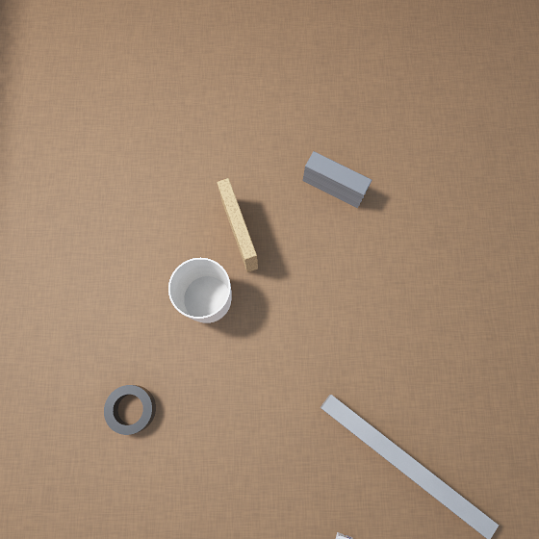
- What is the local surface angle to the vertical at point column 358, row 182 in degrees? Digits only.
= 90
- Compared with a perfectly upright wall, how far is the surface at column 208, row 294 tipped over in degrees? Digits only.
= 90
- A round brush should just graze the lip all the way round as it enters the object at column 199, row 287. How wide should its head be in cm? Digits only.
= 6.0
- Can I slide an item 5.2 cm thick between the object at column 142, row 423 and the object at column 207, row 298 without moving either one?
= Yes.
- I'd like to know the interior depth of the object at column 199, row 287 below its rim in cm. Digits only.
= 6.6
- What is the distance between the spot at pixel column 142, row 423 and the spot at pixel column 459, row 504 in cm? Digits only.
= 33.8
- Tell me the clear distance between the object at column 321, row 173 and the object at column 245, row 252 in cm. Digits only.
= 8.8
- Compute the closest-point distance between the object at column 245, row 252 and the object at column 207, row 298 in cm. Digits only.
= 2.4
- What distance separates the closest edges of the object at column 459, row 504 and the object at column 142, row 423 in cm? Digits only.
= 18.0
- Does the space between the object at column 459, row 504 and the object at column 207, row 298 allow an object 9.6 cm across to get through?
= Yes.
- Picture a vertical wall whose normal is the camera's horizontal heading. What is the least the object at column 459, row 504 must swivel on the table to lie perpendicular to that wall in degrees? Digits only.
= 52
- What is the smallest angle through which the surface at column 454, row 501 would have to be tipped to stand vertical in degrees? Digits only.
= 90
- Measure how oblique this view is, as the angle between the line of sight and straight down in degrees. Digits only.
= 13
